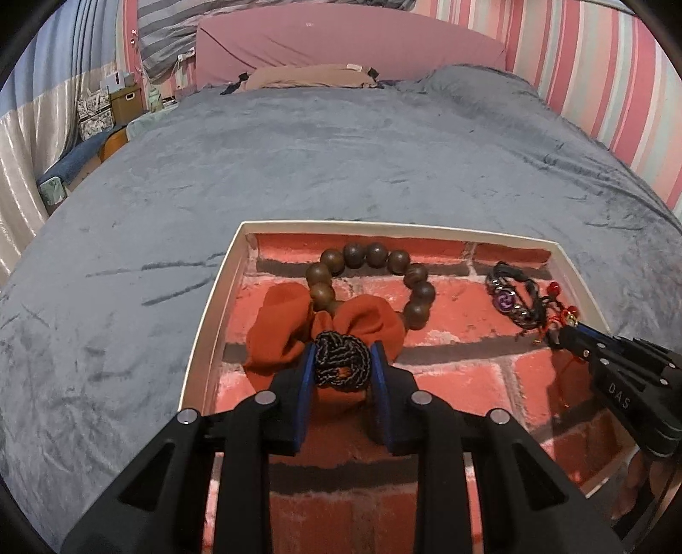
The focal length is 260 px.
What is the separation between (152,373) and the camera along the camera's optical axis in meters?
0.142

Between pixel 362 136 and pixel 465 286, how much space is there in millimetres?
373

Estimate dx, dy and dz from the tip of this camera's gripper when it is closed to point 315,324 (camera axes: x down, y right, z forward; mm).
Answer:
(-12, -13, 0)

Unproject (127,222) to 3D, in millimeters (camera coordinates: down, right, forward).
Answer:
(-76, -286, 257)

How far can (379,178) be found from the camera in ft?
1.094

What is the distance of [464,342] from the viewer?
17.7 cm

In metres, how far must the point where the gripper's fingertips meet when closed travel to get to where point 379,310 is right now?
0.032

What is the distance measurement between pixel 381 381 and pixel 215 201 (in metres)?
0.291

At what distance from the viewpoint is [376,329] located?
0.141 meters

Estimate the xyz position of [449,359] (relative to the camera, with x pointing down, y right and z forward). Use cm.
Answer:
(5.6, 7.5, 16.8)

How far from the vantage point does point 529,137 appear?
0.546 m

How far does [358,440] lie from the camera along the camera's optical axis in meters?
0.131

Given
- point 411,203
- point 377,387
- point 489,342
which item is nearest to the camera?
point 377,387

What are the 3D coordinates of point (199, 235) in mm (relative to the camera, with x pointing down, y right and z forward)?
(-46, -149, 242)

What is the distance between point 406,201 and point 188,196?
282 millimetres

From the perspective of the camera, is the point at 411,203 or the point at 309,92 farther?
the point at 309,92

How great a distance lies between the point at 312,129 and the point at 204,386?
50.6cm

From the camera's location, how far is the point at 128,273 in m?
0.202

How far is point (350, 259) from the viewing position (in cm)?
21.5

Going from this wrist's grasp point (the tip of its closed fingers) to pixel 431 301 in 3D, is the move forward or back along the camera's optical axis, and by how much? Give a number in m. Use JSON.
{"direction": "forward", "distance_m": 0.059}

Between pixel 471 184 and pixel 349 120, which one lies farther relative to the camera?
pixel 349 120

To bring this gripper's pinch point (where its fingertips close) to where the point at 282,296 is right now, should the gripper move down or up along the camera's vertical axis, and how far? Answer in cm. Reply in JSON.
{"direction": "up", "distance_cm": 2.6}

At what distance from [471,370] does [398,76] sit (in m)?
1.637

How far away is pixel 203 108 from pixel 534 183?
1.031 m

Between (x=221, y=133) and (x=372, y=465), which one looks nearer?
(x=372, y=465)

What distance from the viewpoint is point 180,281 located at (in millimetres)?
201

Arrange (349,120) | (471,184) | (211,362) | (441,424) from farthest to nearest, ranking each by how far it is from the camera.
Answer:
(349,120) → (471,184) → (211,362) → (441,424)
